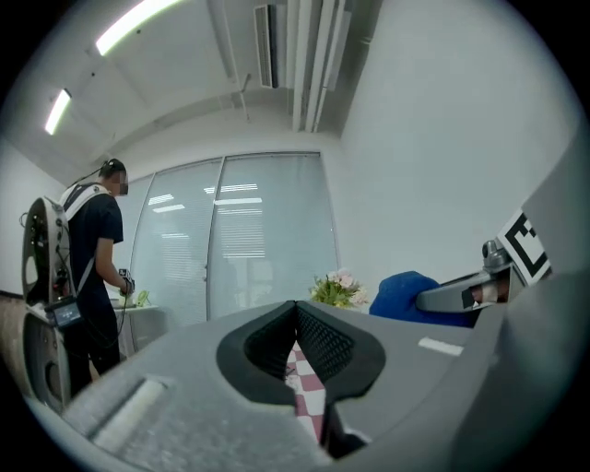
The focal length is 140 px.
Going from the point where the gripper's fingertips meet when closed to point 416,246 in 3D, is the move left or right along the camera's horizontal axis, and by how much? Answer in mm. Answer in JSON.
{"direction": "right", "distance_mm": 631}

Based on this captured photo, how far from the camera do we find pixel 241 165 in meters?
1.384

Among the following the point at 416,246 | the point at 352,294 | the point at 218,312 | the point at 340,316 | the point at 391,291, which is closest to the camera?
the point at 340,316

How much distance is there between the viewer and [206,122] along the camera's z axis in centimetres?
159.0

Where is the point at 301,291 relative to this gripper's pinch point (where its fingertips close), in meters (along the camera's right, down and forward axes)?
(0.049, 0.393, 0.917)

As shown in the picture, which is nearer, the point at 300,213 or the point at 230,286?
the point at 230,286

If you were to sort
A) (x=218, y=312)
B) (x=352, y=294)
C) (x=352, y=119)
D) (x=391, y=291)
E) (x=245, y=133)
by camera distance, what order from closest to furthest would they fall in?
(x=391, y=291) < (x=352, y=294) < (x=218, y=312) < (x=352, y=119) < (x=245, y=133)

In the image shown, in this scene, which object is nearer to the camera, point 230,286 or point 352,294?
point 352,294

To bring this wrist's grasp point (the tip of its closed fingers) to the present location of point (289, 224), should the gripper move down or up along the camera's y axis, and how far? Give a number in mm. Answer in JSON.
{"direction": "up", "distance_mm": 137}

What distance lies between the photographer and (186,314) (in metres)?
0.912

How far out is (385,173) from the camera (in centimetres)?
80.7

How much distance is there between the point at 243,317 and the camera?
79mm

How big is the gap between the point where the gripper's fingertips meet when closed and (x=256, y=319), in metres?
0.046

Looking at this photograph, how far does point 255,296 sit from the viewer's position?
39.42 inches

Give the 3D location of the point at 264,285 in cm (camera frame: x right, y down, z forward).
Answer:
(-23.7, 40.0, 103.2)

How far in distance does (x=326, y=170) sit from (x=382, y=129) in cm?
65.9

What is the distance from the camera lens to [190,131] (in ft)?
5.074

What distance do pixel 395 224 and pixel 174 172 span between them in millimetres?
2361

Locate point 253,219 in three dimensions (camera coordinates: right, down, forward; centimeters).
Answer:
(-36.6, -12.6, 119.4)

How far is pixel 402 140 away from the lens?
606 mm

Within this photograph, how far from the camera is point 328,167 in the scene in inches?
53.18

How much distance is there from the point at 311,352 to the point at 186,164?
2.108m

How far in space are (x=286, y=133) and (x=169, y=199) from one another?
62.96 inches

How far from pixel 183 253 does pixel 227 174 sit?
907 mm

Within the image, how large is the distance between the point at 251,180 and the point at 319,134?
104.3cm

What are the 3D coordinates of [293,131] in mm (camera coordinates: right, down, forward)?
(-12, -1289, 1510)

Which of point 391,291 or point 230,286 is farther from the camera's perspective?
point 230,286
